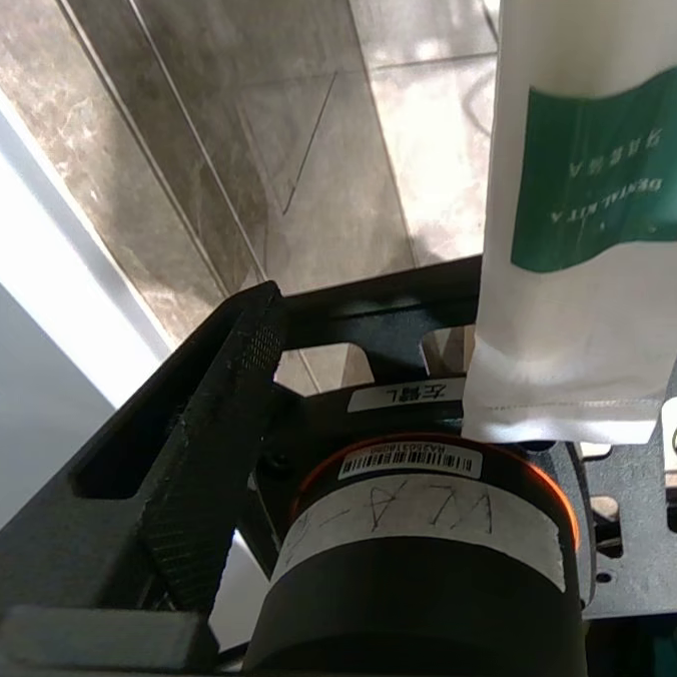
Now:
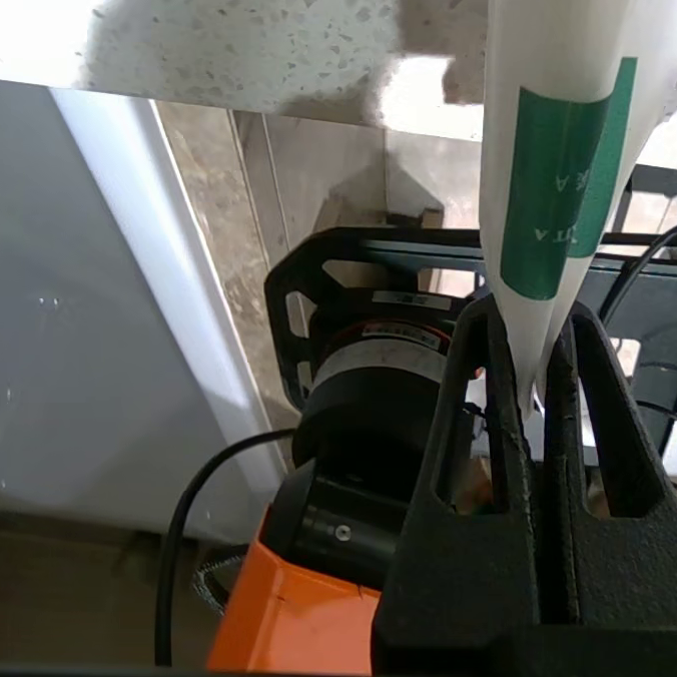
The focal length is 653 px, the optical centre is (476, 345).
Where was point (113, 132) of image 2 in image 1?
[46, 264]
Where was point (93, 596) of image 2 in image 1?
out of view
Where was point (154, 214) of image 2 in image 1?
[124, 354]
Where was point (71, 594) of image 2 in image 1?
out of view
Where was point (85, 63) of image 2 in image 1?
out of view
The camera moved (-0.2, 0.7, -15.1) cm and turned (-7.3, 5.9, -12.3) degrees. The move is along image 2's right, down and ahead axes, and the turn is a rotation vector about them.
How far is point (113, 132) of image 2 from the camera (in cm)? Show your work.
In image 1: (46, 264)
Lens distortion: small
With the camera's turn undone = (46, 264) rotated by (7.3, -5.9, 12.3) degrees = (-35, 59)
Disparity in x = -35 - 113 = -148 px
Pixels from centre = -35 - 476 = -511 px
Depth = (focal length × move right - pixels from centre × move ahead) / disparity = (653 × (-0.2) - (-511) × (-15.1)) / (-148) = (-130.6 - 7716.1) / (-148) = -7846.7 / (-148) = 53.0 cm
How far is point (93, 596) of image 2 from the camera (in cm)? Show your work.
In image 1: out of view, so can't triangulate
Estimated depth ≈ 138.1 cm
